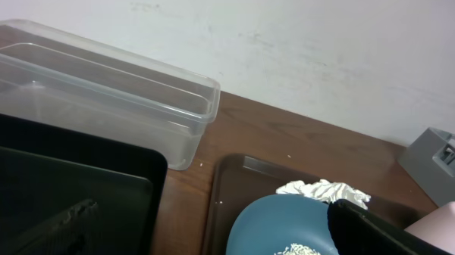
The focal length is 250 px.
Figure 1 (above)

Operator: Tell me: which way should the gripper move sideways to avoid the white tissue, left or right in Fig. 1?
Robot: left
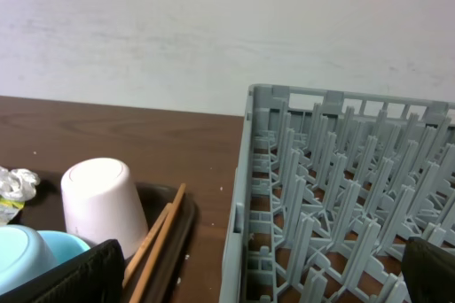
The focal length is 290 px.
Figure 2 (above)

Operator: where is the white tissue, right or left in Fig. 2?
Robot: left
